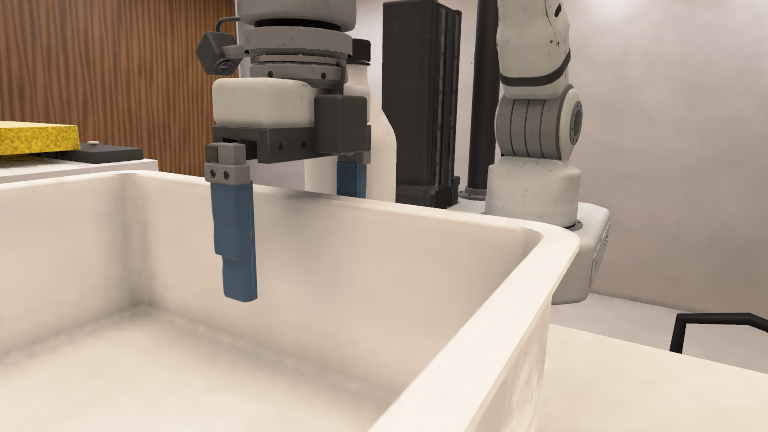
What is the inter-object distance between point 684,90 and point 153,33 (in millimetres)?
3296

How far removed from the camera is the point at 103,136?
9.754 ft

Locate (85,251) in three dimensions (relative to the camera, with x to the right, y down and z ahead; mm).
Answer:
(-254, 30, 395)

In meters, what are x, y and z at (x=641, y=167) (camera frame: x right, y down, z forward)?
(1.453, -0.274, 2.617)

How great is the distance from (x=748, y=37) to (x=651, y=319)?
4.929 feet

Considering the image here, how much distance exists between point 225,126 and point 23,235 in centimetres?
20.7

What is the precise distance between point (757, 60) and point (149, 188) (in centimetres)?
286.4

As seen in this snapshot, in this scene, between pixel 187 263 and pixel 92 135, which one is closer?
pixel 187 263

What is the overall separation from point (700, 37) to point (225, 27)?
3209 mm

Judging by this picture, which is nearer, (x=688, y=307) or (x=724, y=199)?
(x=724, y=199)

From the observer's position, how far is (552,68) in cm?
63.3

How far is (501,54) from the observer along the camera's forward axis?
25.61 inches

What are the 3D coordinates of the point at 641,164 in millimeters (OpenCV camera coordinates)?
(1452, -290, 2614)

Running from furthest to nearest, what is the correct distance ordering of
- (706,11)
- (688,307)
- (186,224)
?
(688,307)
(706,11)
(186,224)

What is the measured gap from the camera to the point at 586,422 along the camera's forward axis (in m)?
0.307

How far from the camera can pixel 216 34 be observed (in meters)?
0.344

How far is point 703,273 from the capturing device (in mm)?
2566

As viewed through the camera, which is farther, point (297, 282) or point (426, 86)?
point (426, 86)

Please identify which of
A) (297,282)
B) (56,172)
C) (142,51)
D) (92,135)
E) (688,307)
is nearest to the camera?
(297,282)

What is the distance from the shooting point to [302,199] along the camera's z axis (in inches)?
12.66

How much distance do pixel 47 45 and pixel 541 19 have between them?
302.9 centimetres

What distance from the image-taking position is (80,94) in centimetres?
282.3

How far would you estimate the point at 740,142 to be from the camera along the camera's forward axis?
237.2 centimetres
